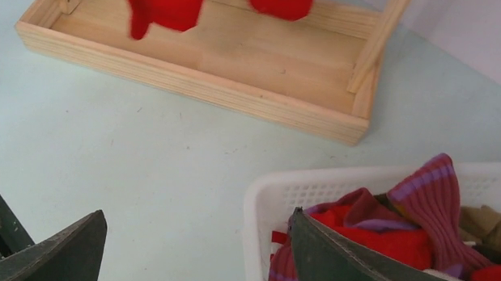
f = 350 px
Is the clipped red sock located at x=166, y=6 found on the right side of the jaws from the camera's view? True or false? False.
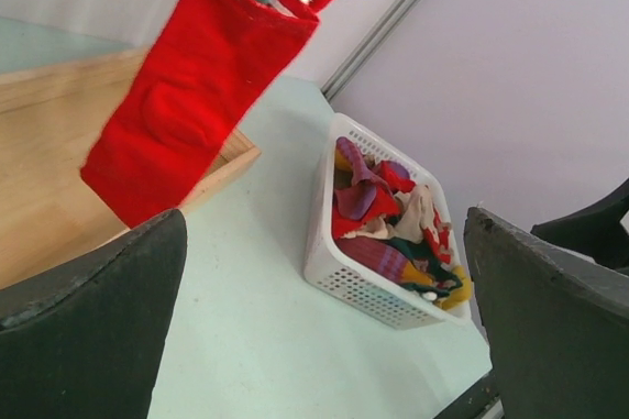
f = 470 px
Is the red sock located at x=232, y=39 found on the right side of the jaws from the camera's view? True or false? False.
